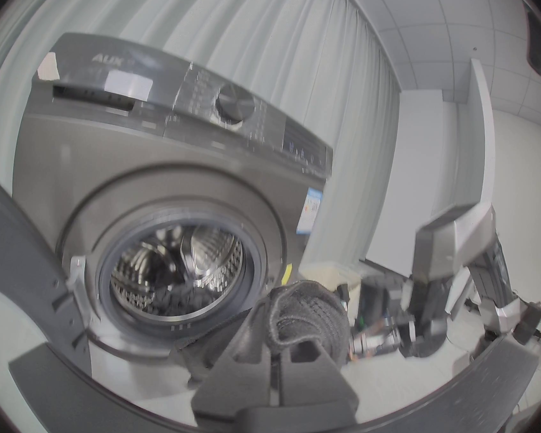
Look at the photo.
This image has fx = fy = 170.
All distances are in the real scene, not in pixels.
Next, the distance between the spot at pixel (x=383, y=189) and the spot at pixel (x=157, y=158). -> 253.7 cm
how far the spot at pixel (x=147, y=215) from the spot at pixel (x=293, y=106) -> 90.7 cm
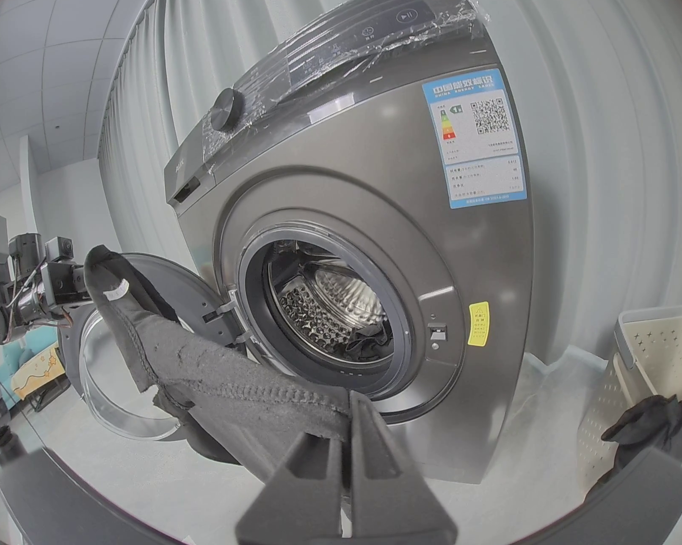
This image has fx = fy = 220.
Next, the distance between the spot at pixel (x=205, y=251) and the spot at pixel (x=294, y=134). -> 31.7 cm
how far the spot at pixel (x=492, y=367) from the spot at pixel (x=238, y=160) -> 41.7 cm
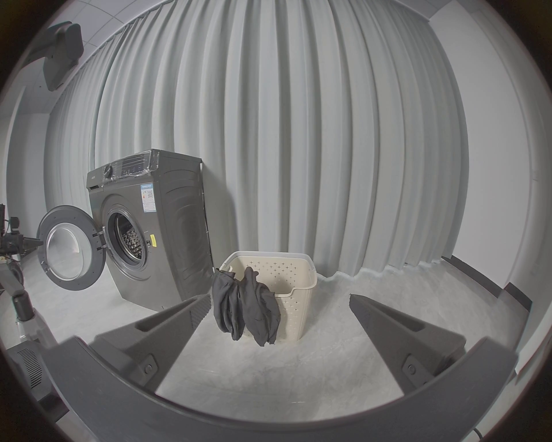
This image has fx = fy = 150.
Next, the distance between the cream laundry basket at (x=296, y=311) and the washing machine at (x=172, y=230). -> 61.6 cm
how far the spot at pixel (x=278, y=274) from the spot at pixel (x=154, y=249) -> 61.0 cm
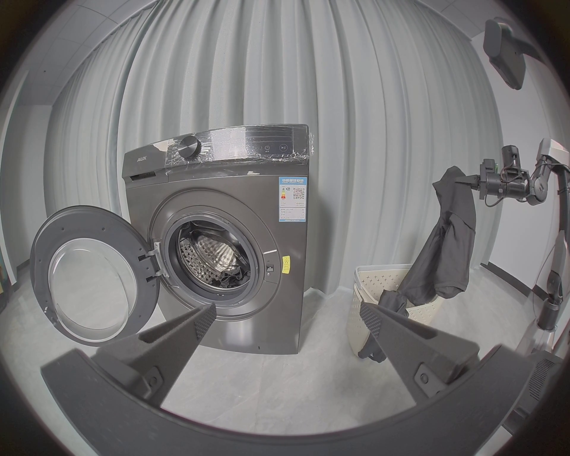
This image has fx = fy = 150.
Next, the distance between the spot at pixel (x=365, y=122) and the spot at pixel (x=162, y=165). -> 95.6 cm
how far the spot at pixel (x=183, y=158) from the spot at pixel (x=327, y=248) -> 81.6 cm
